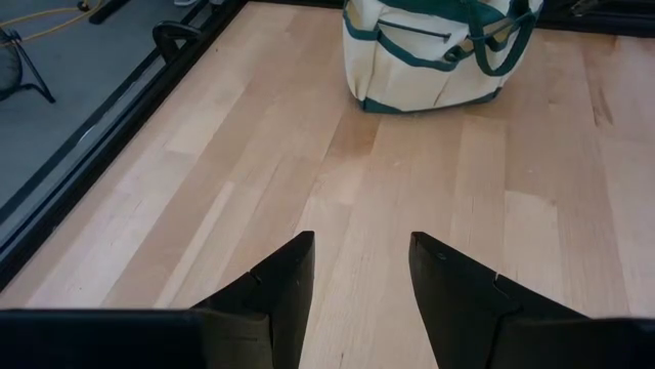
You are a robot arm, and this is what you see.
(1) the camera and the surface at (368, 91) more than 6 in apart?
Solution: yes
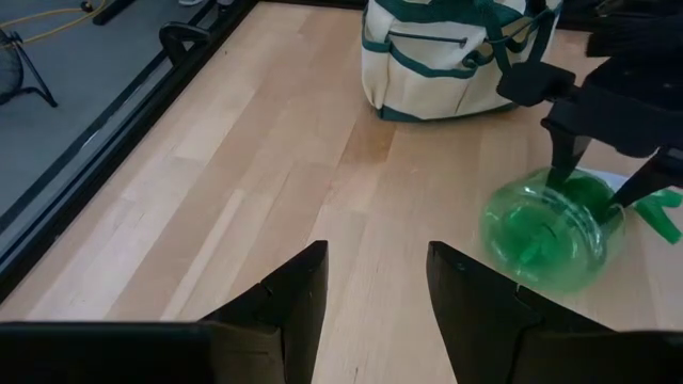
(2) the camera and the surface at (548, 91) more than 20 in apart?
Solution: no
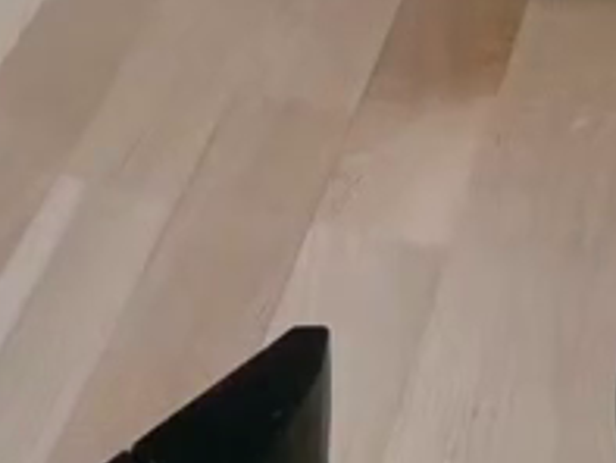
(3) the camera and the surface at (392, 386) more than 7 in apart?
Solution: yes
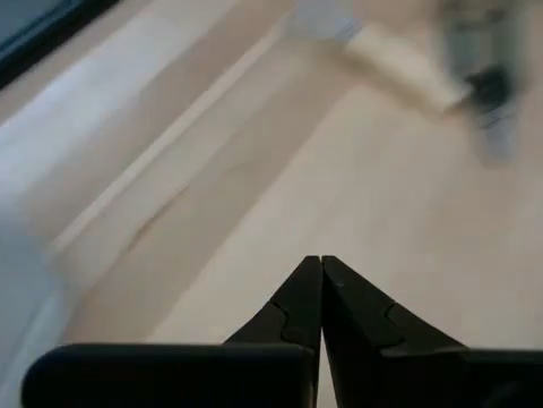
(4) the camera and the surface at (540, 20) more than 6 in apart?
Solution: yes
